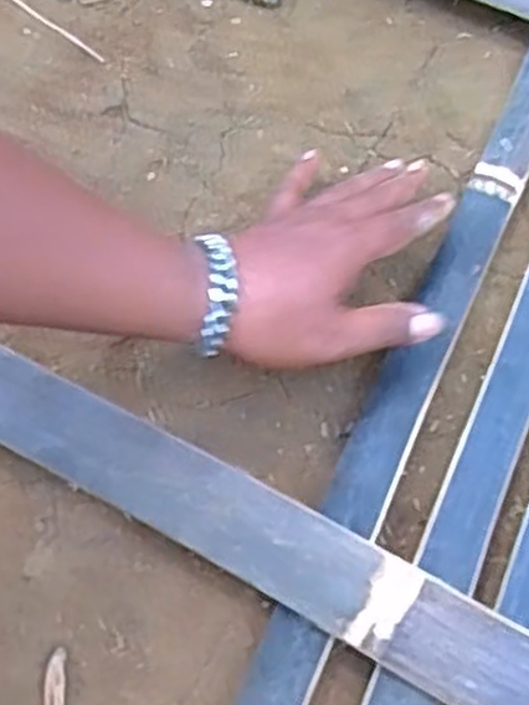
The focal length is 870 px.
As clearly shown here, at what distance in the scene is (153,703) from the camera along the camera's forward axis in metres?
0.480

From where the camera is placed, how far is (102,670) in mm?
488

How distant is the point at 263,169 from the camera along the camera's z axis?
1.848ft

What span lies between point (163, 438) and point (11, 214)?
169 mm

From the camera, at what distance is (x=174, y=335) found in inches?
17.03

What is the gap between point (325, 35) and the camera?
59.8cm

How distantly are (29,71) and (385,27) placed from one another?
260 millimetres

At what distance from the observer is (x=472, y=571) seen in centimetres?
46.8

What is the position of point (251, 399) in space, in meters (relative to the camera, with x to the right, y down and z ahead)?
(-0.007, 0.025, 0.523)

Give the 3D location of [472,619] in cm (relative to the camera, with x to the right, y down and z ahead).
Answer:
(10.1, 12.5, 44.2)

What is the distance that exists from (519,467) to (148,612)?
0.216 metres

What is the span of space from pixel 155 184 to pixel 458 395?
0.237 meters

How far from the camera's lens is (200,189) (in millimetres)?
563

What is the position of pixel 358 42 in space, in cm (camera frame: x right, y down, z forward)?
(6.7, -22.3, 59.3)

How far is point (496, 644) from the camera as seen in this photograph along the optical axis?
0.438 m

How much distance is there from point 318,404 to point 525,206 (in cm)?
18.5

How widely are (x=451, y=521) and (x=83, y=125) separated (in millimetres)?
349

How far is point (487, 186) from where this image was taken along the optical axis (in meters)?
0.534
